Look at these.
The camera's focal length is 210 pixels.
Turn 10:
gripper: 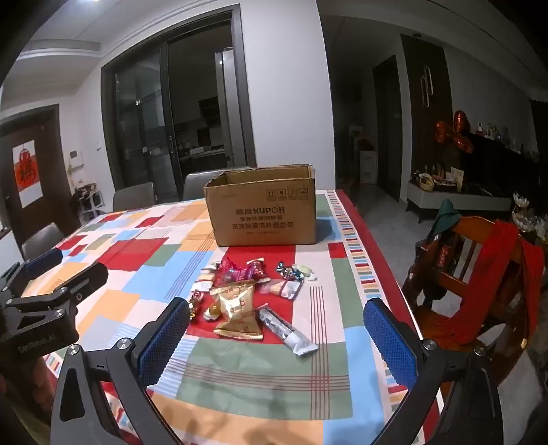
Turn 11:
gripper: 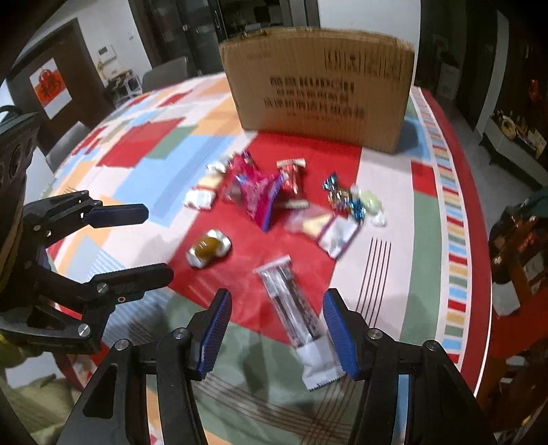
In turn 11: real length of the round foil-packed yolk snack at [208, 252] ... 4.6cm
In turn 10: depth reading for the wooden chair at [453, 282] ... 41.3cm
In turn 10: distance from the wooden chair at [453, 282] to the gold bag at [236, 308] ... 55.0cm
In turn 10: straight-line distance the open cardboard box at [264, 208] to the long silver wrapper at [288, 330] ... 25.4cm
